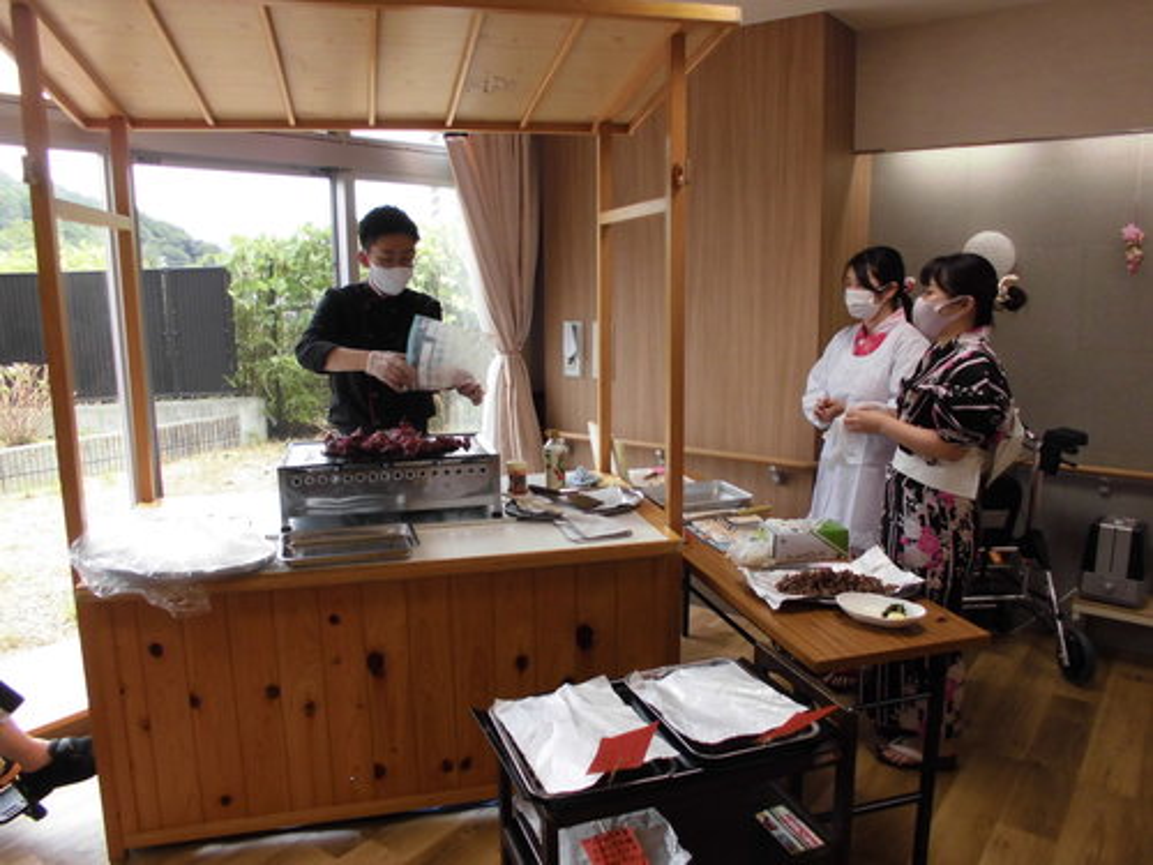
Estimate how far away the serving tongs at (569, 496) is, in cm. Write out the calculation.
Endpoints: (528, 488), (600, 505)
True span ≈ 25.6 cm
Span in the image = sqrt((600 - 528)^2 + (505 - 488)^2) = 74 px
Focal length ≈ 870 px
Distance from the camera = focal length * true span / span in the image = 870 * 25.6 / 74 = 301.0 cm
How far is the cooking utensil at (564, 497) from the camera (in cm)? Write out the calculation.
Endpoints: (528, 487), (601, 504)
True span ≈ 25.8 cm
Span in the image = sqrt((601 - 528)^2 + (504 - 487)^2) = 75 px
Distance from the camera = focal length * true span / span in the image = 870 * 25.8 / 75 = 299.3 cm
